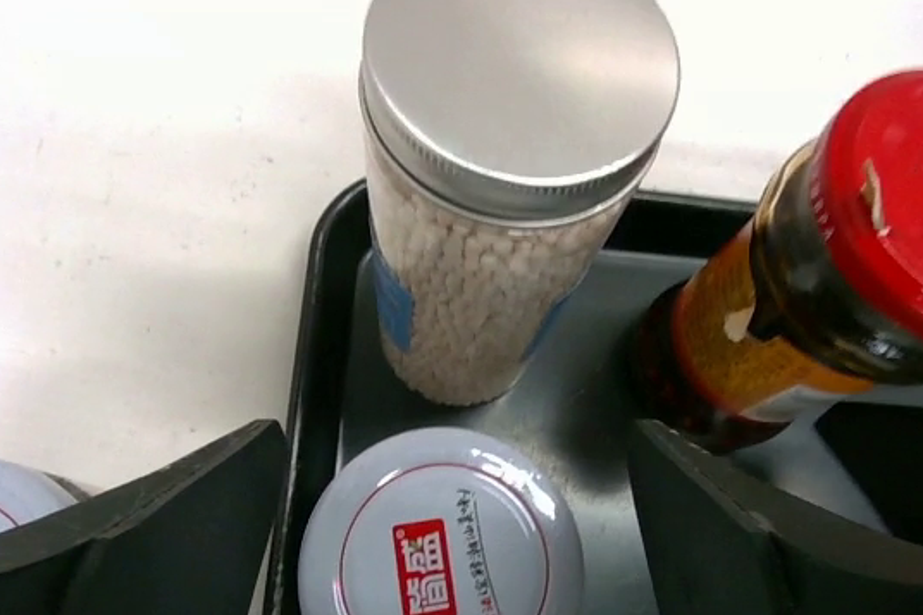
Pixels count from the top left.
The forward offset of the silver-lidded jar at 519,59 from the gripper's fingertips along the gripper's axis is 3.4 centimetres.
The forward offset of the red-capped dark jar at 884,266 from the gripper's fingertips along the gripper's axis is 1.7 centimetres.
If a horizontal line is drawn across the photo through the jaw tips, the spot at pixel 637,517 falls below it.
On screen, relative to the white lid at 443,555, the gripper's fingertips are higher.
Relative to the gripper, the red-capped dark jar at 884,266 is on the right.
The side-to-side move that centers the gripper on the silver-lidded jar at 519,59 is 1.3 centimetres right.
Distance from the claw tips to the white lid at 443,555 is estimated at 2.5 centimetres.
